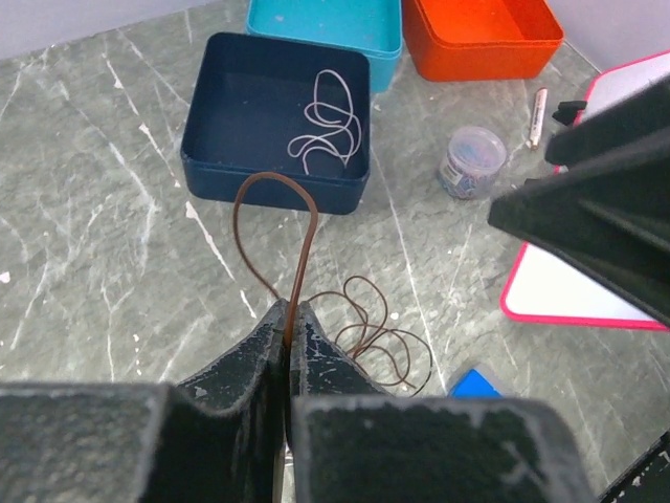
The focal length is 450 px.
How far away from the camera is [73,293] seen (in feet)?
1.30

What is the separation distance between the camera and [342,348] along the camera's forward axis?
41.8 centimetres

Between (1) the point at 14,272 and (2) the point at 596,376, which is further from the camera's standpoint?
(2) the point at 596,376

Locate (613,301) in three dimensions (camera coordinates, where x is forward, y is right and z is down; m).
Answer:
(0.357, 0.215, 0.038)

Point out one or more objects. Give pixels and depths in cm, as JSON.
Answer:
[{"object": "navy bin", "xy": [272, 192], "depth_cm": 44.7}]

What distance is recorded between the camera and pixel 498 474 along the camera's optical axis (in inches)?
1.22

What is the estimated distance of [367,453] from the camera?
0.03m

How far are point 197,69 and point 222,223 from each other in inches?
8.56

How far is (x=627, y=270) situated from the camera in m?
0.16

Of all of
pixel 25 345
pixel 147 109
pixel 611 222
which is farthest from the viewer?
pixel 147 109

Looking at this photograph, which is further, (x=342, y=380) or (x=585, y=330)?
(x=585, y=330)

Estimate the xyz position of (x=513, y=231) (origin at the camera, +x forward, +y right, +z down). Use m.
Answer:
(0.177, 0.068, -0.008)

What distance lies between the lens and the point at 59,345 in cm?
37.5

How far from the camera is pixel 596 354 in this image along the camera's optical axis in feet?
1.50

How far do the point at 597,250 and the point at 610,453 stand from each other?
0.35 metres

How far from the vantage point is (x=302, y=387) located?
0.08m

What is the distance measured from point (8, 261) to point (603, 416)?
0.57 meters

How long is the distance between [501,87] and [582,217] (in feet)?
1.71
